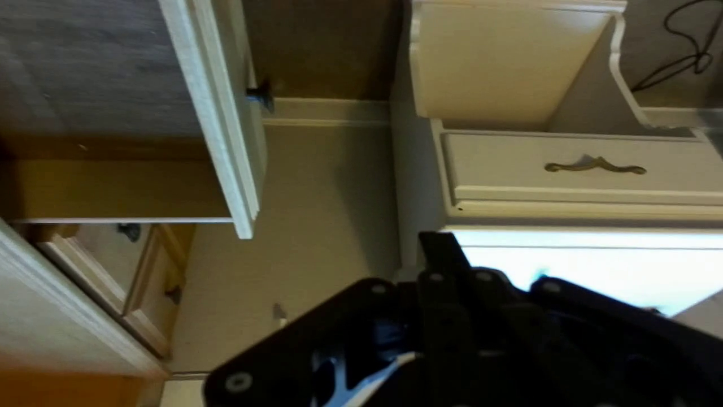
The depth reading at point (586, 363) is 0.083 metres.
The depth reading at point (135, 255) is 0.538 metres.
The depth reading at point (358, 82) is 1.097 metres.
